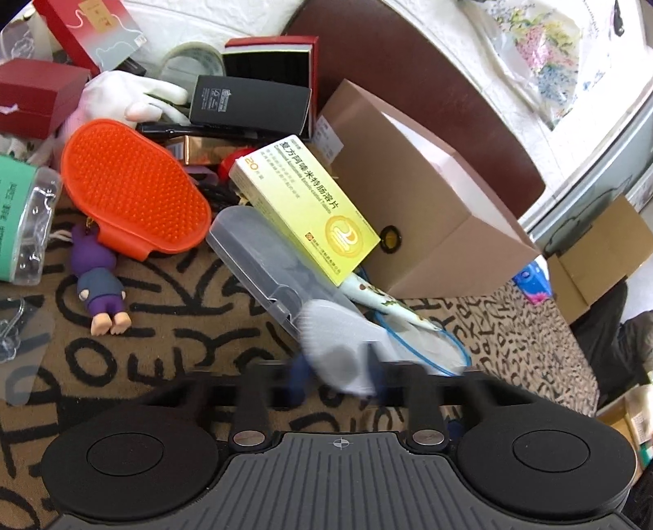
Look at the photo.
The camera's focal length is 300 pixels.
From the lens, the patterned tube at (379, 297) is about 25.4 cm away.
Looking through the camera, the brown cardboard box at (428, 204) is about 24.7 cm away.
The camera sees the tape roll at (192, 61) at a depth of 25.5 cm.
In camera coordinates, the purple figurine at (98, 285) has a depth of 12.1 cm.
The range from the camera to the white insole at (338, 338) is 14.2 cm.
